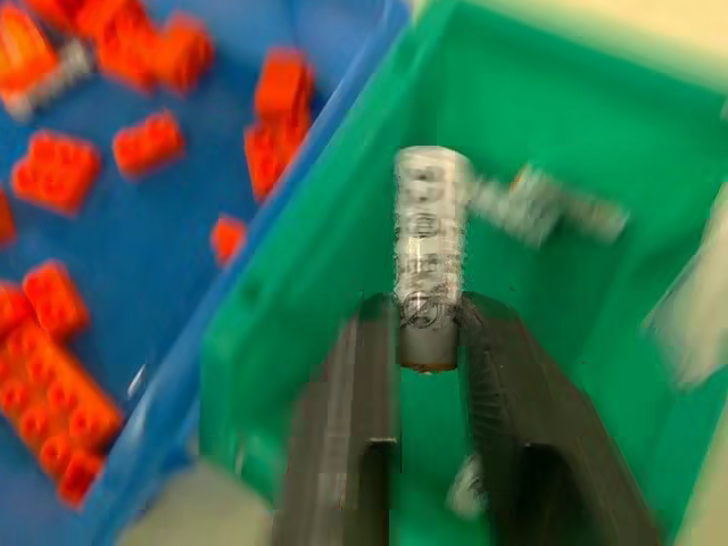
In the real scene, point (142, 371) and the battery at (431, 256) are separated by 157 millimetres, point to point.
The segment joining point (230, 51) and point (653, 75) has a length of 201 millimetres.
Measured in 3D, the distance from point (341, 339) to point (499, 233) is 146 millimetres.
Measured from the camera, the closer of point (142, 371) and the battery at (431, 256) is the battery at (431, 256).
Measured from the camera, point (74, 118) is 243 millimetres away.
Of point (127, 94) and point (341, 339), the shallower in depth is point (341, 339).
